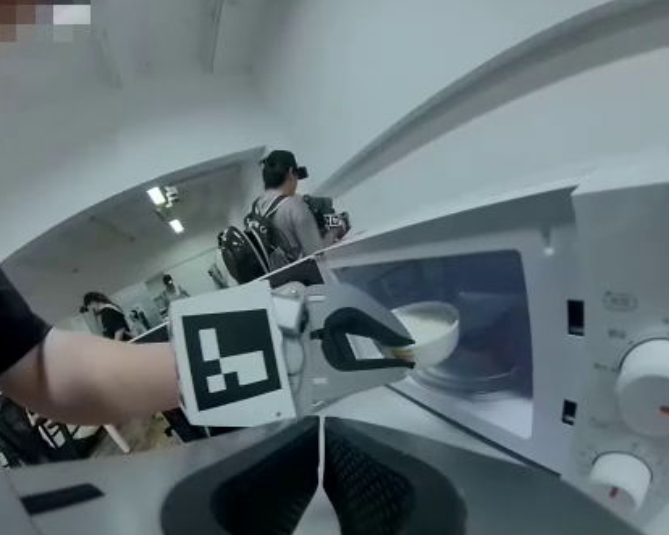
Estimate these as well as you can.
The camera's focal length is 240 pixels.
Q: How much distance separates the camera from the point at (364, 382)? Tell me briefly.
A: 18.7 cm from the camera.
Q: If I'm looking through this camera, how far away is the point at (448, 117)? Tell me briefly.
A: Somewhere near 115.7 cm.
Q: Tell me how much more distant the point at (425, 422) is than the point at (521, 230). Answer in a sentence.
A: My estimate is 15.7 cm.
